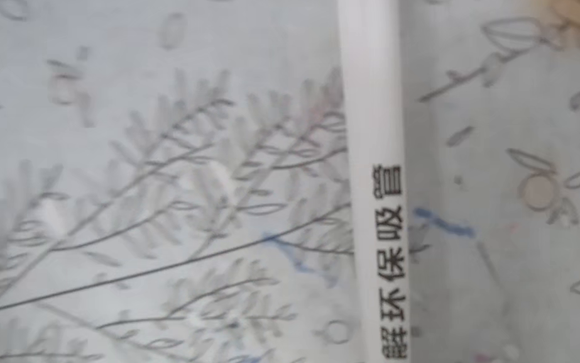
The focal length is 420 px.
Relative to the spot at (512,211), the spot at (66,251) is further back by 4 centimetres.
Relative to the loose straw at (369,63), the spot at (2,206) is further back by 4 centimetres.
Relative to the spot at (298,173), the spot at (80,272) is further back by 2 centimetres.
